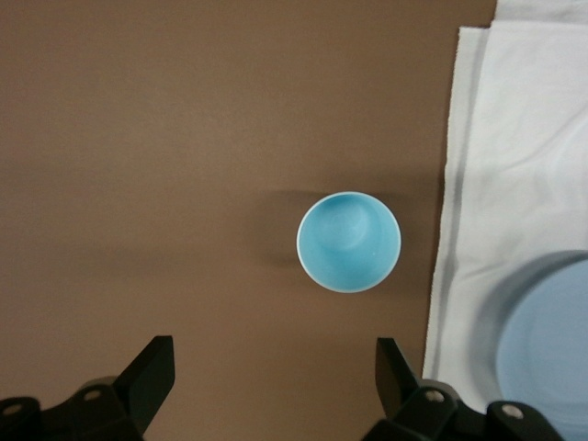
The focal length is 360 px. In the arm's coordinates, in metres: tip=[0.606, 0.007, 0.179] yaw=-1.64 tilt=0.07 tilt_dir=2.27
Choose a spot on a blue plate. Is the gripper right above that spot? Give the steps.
Blue plate: pixel (542, 356)
Spot straight below the gripper: (296, 260)
Offset right in the picture ≈ 0.240 m
Offset up in the picture ≈ -0.097 m
Picture right, in the arm's axes = (cos(yaw), sin(yaw)) = (cos(-1.64), sin(-1.64)) = (-0.069, -0.998)
Picture up, in the arm's axes = (-sin(yaw), cos(yaw)) = (0.998, -0.069)
Move = offset right · picture right + offset up · picture up = 0.240 · (-0.069, -0.998) + (-0.097) · (0.998, -0.069) = (-0.113, -0.233) m
Goal = tip + move = (0.606, 0.007) + (-0.113, -0.233) = (0.493, -0.226) m
Length of the move = √((-0.113)² + (-0.233)²) = 0.259 m
Lined up (within 0.02 m)? 0.259 ≥ 0.02, so no
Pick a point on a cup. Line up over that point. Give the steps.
Cup: pixel (347, 241)
Spot straight below the gripper: (296, 260)
Offset right in the picture ≈ 0.050 m
Offset up in the picture ≈ 0.019 m
Picture right, in the arm's axes = (cos(yaw), sin(yaw)) = (cos(-1.64), sin(-1.64)) = (-0.069, -0.998)
Picture up, in the arm's axes = (-sin(yaw), cos(yaw)) = (0.998, -0.069)
Move = offset right · picture right + offset up · picture up = 0.050 · (-0.069, -0.998) + 0.019 · (0.998, -0.069) = (0.016, -0.051) m
Goal = tip + move = (0.606, 0.007) + (0.016, -0.051) = (0.622, -0.044) m
Length of the move = √(0.016² + (-0.051)²) = 0.053 m
Lined up to begin with (within 0.02 m)? 0.053 ≥ 0.02, so no
